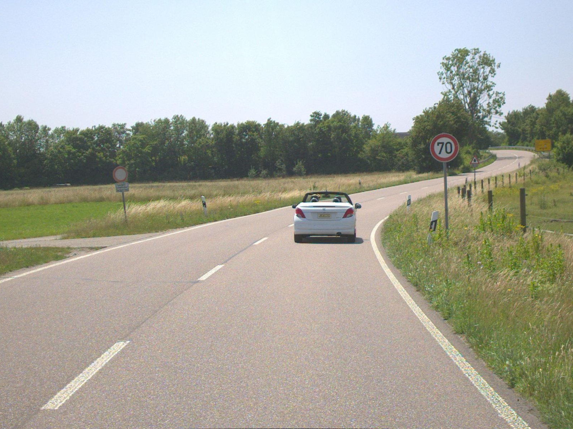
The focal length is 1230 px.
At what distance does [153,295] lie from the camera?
17726 millimetres

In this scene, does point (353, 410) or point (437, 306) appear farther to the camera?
point (437, 306)

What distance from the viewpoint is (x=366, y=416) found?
8.48 m

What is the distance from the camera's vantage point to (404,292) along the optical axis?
18164 mm

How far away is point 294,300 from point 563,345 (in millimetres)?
6893

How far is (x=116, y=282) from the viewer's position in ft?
65.4

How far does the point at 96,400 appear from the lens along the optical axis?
903cm

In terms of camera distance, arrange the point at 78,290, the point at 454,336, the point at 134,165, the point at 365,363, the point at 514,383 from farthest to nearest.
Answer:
1. the point at 134,165
2. the point at 78,290
3. the point at 454,336
4. the point at 365,363
5. the point at 514,383

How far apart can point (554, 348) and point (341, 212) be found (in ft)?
71.4

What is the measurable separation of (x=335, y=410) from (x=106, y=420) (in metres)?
1.63

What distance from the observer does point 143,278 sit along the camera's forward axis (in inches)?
822

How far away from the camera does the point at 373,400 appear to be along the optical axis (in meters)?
9.10

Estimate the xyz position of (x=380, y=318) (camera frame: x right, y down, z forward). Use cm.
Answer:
(112, 124, 1464)

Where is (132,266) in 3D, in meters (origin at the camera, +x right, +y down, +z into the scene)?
(-2.97, 1.00, 23.70)

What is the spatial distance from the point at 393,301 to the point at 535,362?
6.63m

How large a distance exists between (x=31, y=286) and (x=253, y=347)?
802 cm

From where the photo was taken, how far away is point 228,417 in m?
8.34

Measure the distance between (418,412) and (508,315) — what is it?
4483mm

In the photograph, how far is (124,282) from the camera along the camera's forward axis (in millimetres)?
19912

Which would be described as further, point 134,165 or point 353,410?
point 134,165

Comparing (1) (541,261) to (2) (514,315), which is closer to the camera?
(2) (514,315)

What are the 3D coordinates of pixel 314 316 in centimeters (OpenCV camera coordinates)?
(34, 123, 1476)

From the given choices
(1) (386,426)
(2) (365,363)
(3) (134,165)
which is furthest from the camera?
(3) (134,165)
